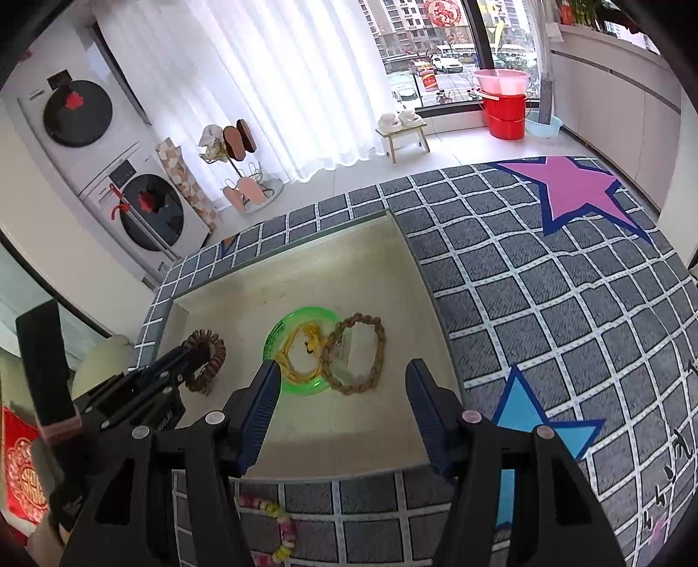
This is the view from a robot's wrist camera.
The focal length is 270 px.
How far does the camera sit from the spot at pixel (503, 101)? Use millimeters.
1041 mm
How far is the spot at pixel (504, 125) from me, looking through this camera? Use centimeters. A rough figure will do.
118 cm
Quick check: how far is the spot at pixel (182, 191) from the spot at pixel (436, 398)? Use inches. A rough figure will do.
76 in
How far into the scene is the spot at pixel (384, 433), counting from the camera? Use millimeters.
160 mm
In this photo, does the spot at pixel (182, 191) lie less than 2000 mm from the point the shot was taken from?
yes
